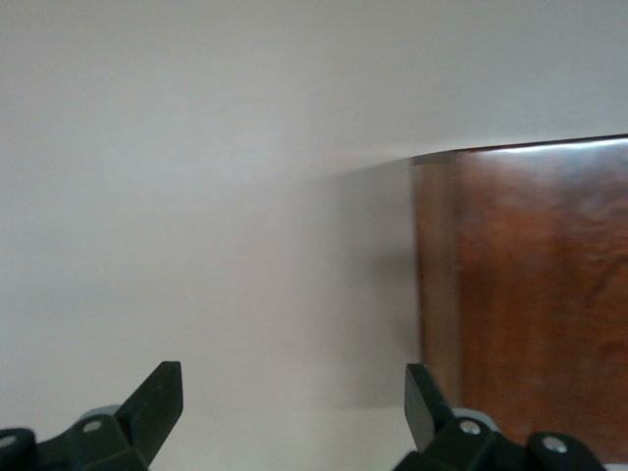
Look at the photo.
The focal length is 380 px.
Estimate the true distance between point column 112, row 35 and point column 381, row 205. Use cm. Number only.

46.4

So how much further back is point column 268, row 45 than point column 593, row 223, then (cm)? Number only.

18.4

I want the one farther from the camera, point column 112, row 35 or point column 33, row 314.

point column 33, row 314

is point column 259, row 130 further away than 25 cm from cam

Yep

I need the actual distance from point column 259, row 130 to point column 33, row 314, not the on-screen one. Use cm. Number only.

49.1

